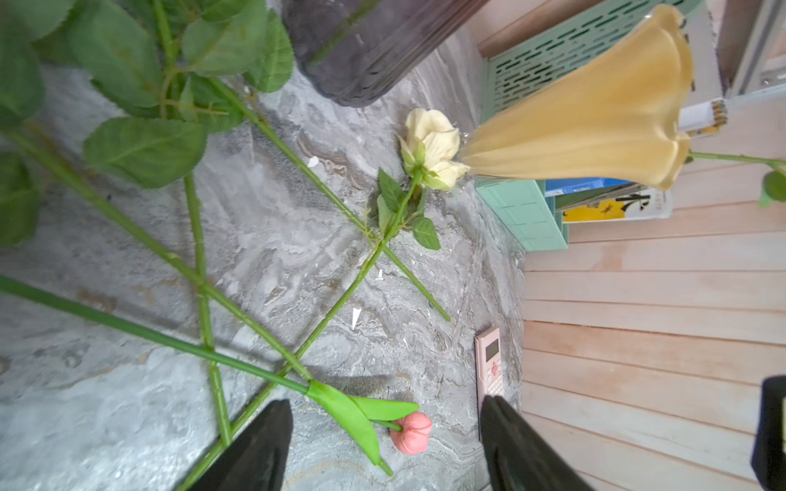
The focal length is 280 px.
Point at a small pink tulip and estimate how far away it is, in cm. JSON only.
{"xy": [410, 440], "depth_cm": 25.9}
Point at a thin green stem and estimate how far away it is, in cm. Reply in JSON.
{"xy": [118, 324], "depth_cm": 12.6}
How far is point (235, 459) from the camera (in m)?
0.066
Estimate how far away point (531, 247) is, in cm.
65.2
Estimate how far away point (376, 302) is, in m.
0.273
